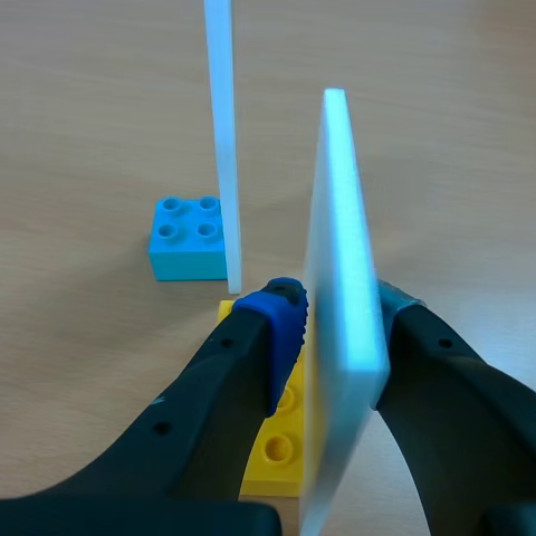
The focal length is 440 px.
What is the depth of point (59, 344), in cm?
16.8
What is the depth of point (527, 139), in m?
0.279
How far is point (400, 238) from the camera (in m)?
0.216
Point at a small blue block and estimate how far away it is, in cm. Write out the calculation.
Pixel: (187, 246)
Endpoints: (185, 198), (188, 279)
Span in pixels = √((188 − 185)² + (279 − 198)²) = 81 px
Actual span ≈ 3.3 cm
Distance from the camera = focal length × actual span ÷ span in pixels = 440 × 3.3 ÷ 81 = 17.9 cm
